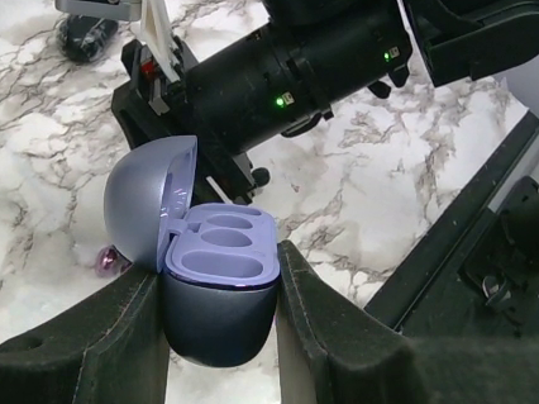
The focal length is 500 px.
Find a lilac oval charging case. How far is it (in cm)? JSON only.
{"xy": [213, 253], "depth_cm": 11.5}
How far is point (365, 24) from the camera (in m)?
0.24
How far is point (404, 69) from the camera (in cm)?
26.5
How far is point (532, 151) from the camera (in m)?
0.61
